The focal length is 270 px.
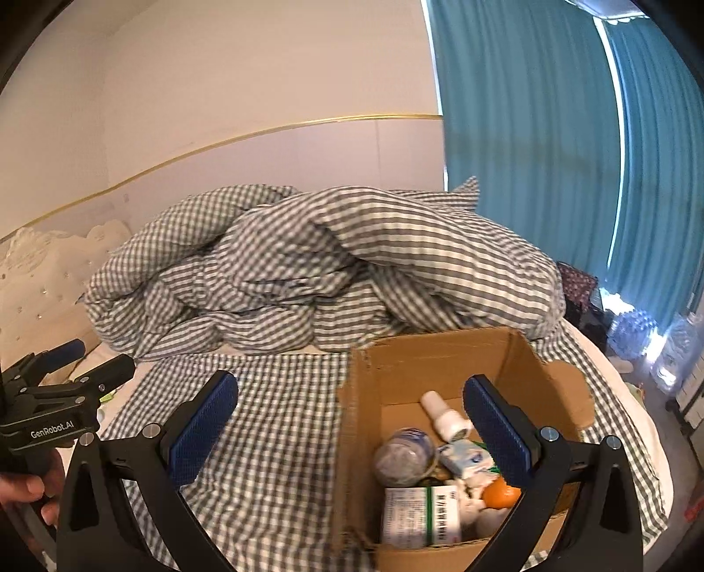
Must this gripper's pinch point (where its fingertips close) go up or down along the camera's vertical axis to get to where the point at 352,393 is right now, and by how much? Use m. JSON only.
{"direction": "down", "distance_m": 0.079}

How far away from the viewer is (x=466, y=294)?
0.364m

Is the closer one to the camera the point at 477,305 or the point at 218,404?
the point at 218,404

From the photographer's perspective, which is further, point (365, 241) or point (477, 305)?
point (365, 241)

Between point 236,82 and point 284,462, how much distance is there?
1.563 metres

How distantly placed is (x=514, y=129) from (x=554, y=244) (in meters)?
0.839

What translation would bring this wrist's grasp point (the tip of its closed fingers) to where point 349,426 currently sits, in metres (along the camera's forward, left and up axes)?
(0.137, 0.004, -0.103)

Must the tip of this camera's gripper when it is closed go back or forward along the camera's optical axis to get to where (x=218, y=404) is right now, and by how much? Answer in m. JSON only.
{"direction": "back", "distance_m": 0.038}

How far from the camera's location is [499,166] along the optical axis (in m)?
1.233

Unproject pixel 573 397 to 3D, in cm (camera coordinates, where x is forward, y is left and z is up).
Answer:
(21.8, -25.3, -11.6)

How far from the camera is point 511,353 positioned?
0.362m

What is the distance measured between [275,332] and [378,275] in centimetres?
26.2

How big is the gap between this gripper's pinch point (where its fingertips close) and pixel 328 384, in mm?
409

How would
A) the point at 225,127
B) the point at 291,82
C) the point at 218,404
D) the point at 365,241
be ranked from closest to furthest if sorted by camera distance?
the point at 218,404, the point at 365,241, the point at 291,82, the point at 225,127

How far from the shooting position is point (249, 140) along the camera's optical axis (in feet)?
3.762

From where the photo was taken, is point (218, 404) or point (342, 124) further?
point (342, 124)

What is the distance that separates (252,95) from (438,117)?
0.939 meters

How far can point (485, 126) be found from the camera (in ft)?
3.689

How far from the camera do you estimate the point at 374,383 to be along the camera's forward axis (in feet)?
1.331

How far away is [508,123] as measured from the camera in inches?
43.35

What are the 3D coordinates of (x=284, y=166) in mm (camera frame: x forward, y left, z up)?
(1224, 338, 641)

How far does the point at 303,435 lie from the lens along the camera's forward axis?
16.27 inches

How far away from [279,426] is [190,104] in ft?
5.204

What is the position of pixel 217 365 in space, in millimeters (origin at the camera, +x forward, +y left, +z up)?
(584, 324, -169)

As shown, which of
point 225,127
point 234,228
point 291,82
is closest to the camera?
point 234,228

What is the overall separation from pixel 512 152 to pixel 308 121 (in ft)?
3.691

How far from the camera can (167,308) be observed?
0.593m
